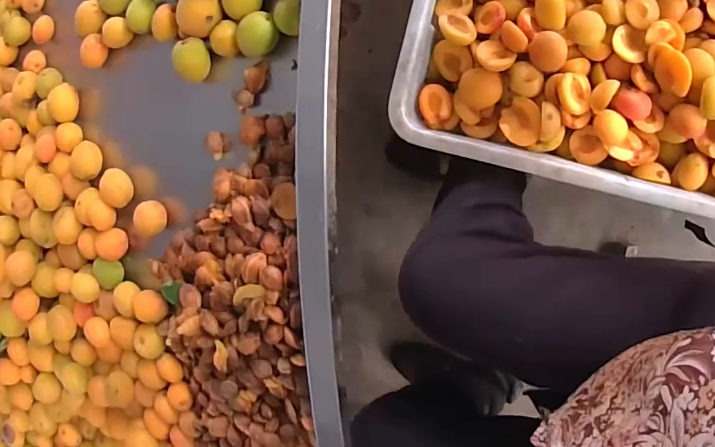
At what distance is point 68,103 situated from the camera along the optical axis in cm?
51.9

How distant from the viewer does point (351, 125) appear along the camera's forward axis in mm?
801

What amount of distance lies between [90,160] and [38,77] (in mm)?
148

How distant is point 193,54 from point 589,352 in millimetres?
426

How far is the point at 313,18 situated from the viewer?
35.5cm

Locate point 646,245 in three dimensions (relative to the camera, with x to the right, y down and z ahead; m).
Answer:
(0.425, 0.043, 0.662)

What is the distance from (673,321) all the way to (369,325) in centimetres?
58.8

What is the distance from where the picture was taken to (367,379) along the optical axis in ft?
2.92

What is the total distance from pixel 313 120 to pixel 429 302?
0.552ft

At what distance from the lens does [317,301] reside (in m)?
0.39

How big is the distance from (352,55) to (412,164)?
207mm

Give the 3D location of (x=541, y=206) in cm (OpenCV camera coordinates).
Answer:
(28.4, -2.4, 74.4)

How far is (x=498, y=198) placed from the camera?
1.545 ft

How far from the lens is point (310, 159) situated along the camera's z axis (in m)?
0.37

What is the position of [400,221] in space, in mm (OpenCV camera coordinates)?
(67, -4, 787)

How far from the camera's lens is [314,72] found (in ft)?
1.18

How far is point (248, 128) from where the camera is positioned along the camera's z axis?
0.43m
